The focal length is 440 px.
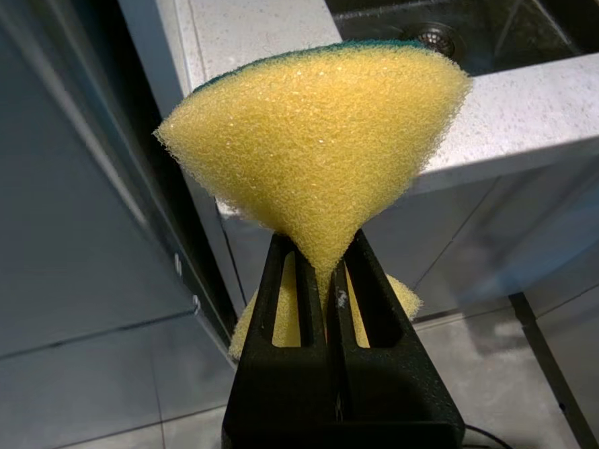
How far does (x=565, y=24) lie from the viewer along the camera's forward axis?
0.781m

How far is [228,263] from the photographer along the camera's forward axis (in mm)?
491

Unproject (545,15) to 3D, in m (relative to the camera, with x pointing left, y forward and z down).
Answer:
(-0.448, 0.810, -0.381)

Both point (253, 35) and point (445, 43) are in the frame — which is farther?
point (445, 43)

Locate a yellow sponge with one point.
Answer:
[316, 141]

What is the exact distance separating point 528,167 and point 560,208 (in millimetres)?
199

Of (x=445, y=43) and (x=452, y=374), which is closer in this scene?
(x=445, y=43)

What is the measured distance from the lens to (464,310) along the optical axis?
1141 millimetres

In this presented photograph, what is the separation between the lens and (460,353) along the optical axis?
1.102 meters

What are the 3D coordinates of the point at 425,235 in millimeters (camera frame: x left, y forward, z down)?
(-164, 576, 15)

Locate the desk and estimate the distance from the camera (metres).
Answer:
(548, 107), 0.437 metres

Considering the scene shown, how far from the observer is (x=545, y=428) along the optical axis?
1.020 metres

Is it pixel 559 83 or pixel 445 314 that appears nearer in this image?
pixel 559 83

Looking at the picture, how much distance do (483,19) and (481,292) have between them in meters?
0.542

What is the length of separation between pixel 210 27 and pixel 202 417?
891 mm

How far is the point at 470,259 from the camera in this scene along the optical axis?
715mm

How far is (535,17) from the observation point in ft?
2.672

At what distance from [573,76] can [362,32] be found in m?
0.454

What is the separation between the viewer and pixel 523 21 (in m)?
0.812
